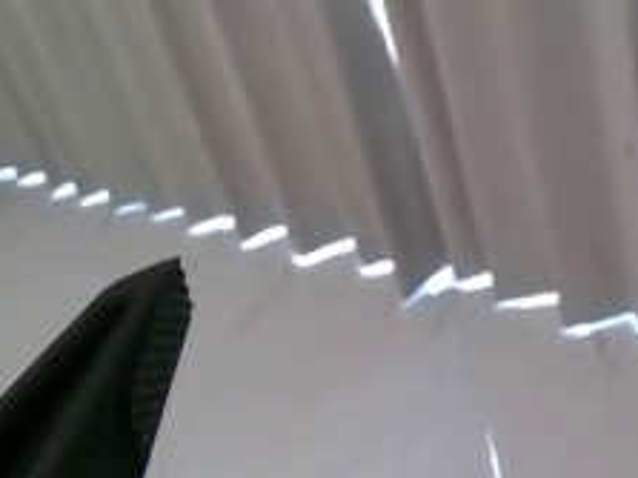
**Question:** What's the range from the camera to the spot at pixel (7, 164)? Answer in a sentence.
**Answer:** The spot at pixel (7, 164) lies at roughly 2.71 m from the camera.

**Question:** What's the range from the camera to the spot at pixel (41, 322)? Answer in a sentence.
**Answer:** The spot at pixel (41, 322) lies at roughly 2.05 m from the camera.

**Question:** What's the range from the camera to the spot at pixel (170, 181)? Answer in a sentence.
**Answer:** The spot at pixel (170, 181) lies at roughly 2.22 m from the camera.

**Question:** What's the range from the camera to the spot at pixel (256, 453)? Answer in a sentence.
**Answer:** The spot at pixel (256, 453) lies at roughly 1.51 m from the camera.

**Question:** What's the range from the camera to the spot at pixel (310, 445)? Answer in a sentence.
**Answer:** The spot at pixel (310, 445) lies at roughly 1.49 m from the camera.

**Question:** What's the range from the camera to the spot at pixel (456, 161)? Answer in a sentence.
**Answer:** The spot at pixel (456, 161) lies at roughly 1.59 m from the camera.

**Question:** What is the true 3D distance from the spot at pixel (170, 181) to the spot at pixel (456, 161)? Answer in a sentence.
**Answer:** The spot at pixel (170, 181) and the spot at pixel (456, 161) are 0.85 m apart.

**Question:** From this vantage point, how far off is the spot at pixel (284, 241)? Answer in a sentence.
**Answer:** The photo places the spot at pixel (284, 241) at a depth of 2.03 m.

